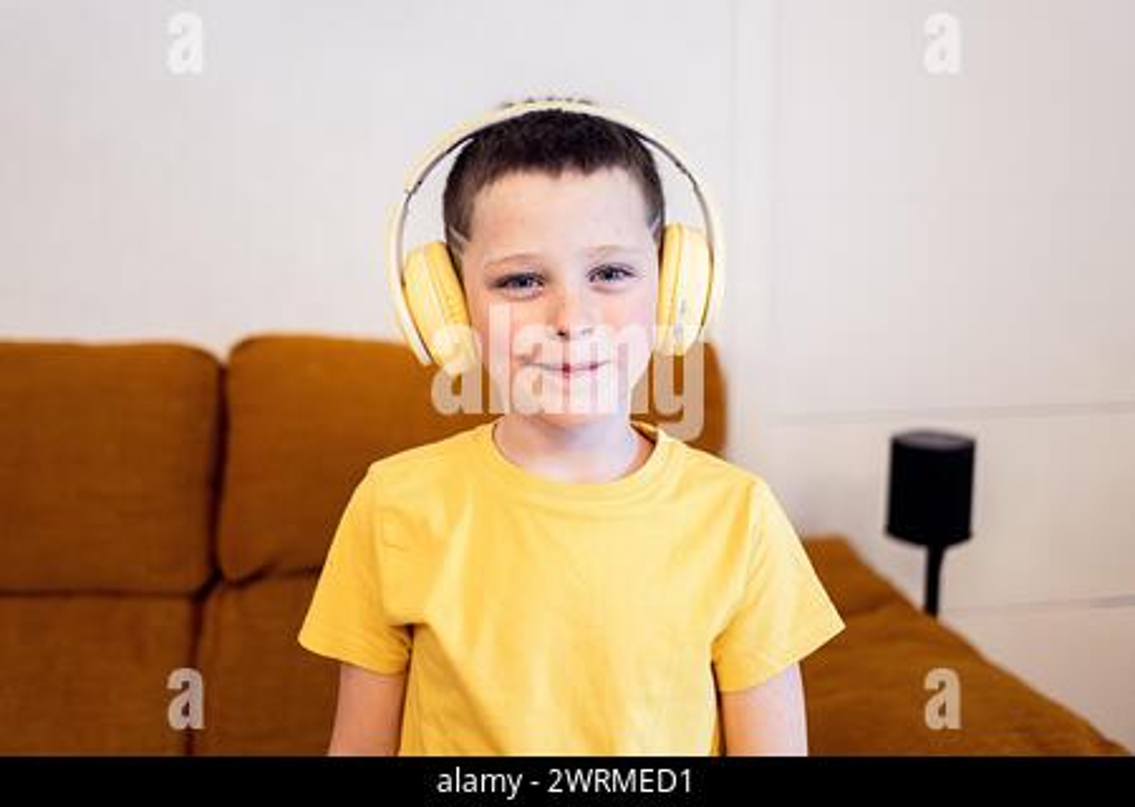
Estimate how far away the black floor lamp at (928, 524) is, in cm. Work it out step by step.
Edges: (935, 428), (927, 614)
Actual size ≈ 26.3 cm
Size in pixels = √((935 − 927)² + (614 − 428)²) = 186 px
Focal length ≈ 1060 px
Distance = focal length × actual size / size in pixels = 1060 × 26.3 / 186 = 149.9 cm
